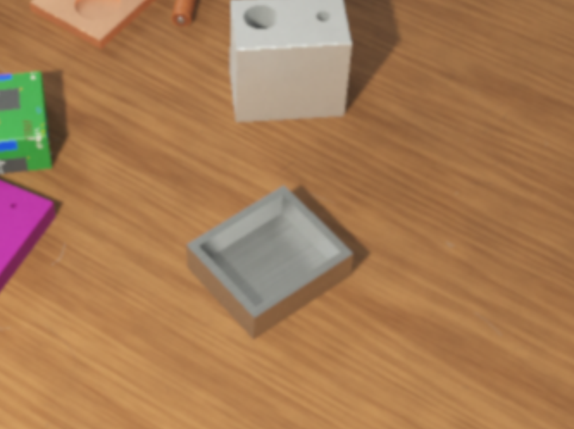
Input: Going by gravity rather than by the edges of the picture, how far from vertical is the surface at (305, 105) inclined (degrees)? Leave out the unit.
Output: 0
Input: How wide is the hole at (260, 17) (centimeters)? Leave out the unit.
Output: 2.3
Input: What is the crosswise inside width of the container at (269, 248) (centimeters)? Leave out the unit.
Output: 5.6
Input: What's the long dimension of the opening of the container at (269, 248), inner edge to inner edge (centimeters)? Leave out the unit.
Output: 6.6
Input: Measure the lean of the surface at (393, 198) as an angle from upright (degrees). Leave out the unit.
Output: 90
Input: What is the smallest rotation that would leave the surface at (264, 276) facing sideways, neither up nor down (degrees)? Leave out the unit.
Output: 90
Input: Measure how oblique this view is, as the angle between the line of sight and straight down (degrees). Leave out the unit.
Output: 38
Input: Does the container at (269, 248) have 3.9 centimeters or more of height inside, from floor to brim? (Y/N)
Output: N
